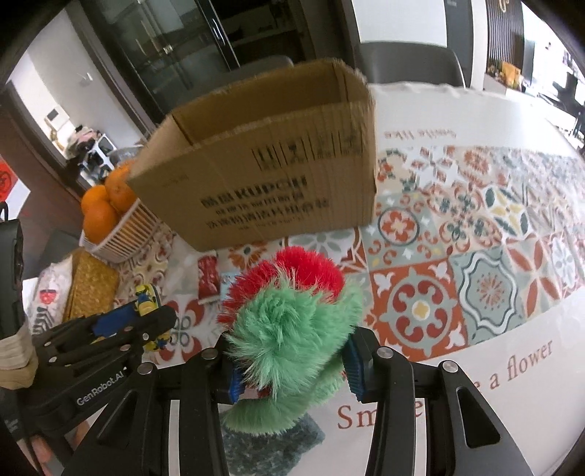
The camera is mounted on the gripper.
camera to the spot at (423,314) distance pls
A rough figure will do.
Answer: 7 in.
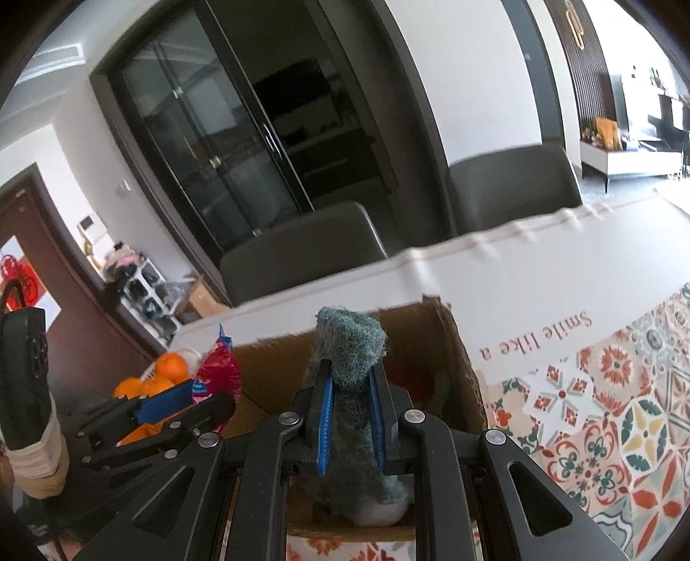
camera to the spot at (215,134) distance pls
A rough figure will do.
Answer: 42 in.
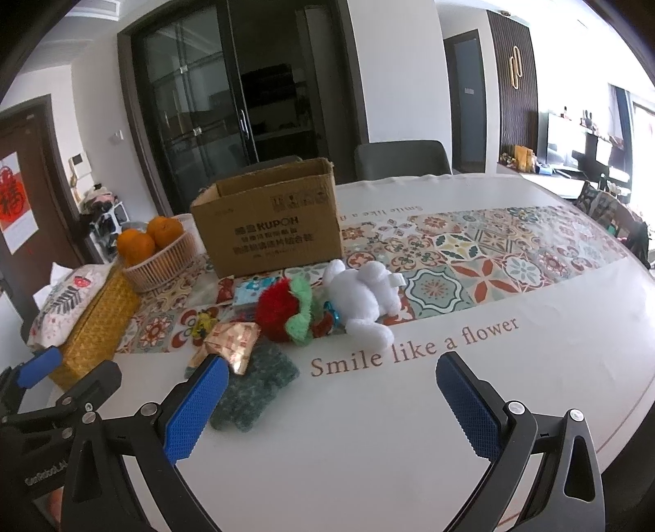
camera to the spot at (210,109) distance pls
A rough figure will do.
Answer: 48 in.
